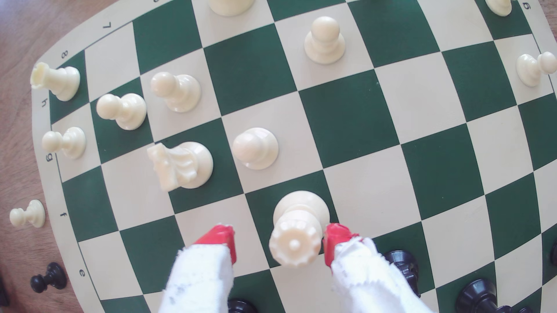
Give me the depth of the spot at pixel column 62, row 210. about 17.1 cm
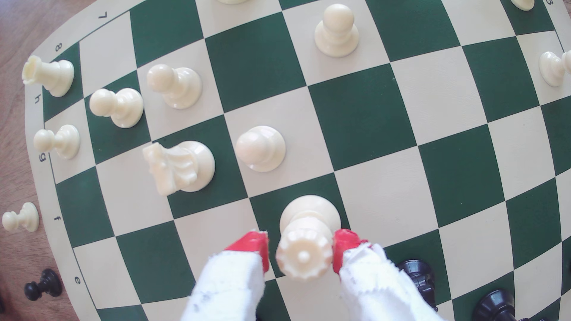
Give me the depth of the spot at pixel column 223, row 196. about 15.3 cm
